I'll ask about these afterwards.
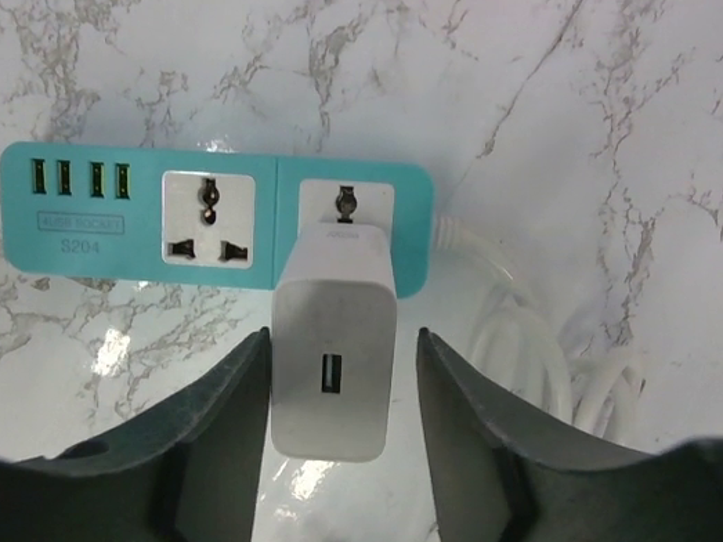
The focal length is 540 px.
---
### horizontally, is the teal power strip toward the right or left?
left

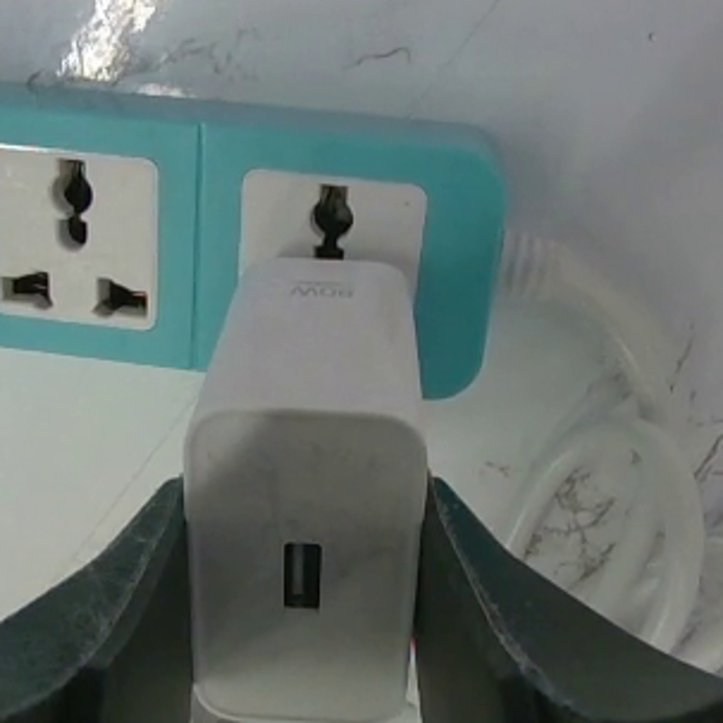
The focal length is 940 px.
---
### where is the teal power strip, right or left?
left

